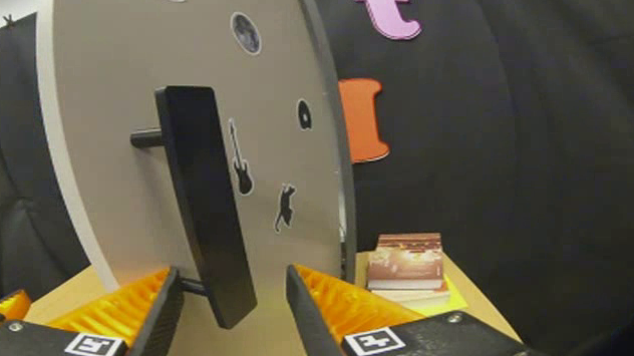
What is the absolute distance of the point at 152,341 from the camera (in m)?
0.08

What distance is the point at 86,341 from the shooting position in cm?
5.5

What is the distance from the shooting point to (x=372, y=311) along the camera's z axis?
0.11 meters

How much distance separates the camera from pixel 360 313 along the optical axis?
0.343ft

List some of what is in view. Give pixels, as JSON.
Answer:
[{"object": "cabinet door", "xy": [145, 80]}]

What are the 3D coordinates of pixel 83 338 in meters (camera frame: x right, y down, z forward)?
(-0.061, 0.056, 0.055)

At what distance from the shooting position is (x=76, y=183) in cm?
8.5

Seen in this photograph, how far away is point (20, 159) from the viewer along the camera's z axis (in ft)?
1.58

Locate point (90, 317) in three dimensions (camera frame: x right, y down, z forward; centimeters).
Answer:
(-7.5, 6.0, 7.4)

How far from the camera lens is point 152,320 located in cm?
8.4

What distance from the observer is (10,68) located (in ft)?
1.31
